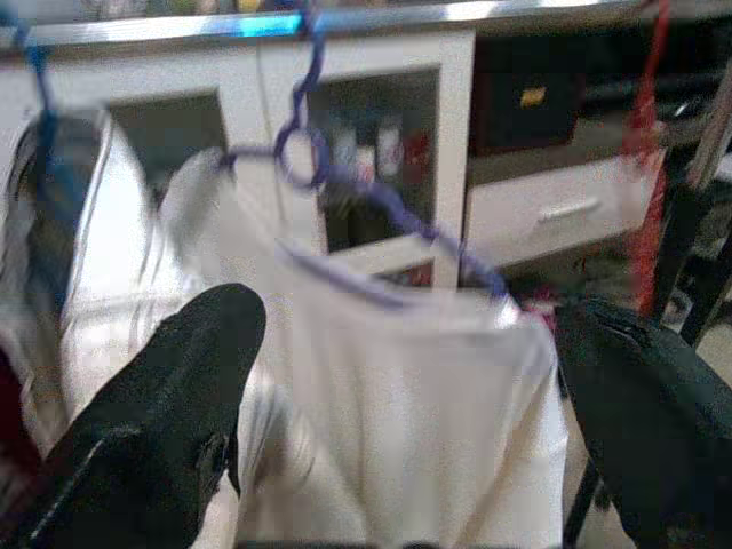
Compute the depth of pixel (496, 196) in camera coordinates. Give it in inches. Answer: 37.5 inches
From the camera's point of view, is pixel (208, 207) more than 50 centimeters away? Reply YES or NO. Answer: NO
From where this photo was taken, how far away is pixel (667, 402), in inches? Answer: 2.7 inches
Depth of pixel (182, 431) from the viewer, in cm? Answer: 6.6 centimeters
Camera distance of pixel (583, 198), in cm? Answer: 105.1 centimeters
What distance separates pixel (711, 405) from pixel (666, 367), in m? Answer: 0.008 meters
